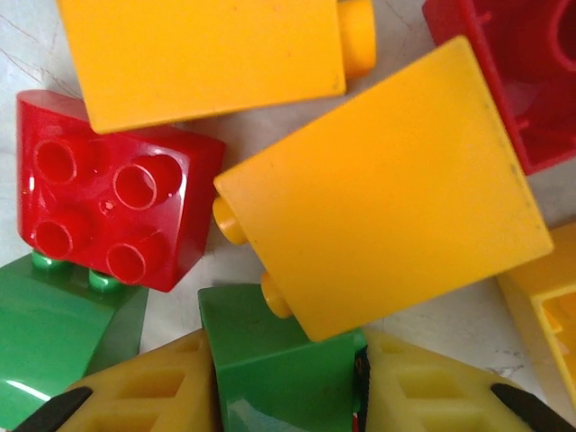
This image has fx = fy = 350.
distance from camera to pixel (514, 117) in cm? Use a full sentence.
Answer:
Pixel (514, 117) appears at a camera distance of 5.2 cm.
Please report the distance between the lens and pixel (411, 328). Give it in cm. Use a full sentence.
Answer:
The scene depth at pixel (411, 328) is 8.9 cm.
how far away is pixel (329, 364) from pixel (381, 417)
Give it in cm. Use a full sentence.
Answer:
The direct distance between pixel (381, 417) and pixel (329, 364) works out to 1.3 cm.
Along the viewing direction, how far away is pixel (381, 417) in cm? Use a full sentence.
Answer:
Pixel (381, 417) is at a depth of 6.4 cm.
